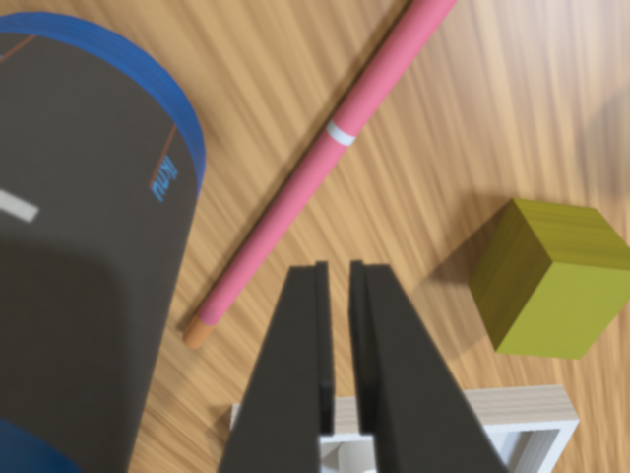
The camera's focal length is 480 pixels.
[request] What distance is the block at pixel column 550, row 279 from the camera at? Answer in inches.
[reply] Looks like 4.8 in.
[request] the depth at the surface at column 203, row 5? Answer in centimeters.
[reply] Around 10.4 cm.
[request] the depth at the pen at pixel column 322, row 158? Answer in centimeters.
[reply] It's roughly 12.1 cm from the lens.
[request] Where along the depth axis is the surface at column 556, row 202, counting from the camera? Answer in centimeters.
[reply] It's roughly 14.1 cm from the lens.
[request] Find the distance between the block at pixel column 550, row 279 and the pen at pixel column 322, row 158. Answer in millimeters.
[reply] Close to 65 mm.
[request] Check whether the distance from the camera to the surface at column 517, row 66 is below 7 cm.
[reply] No.
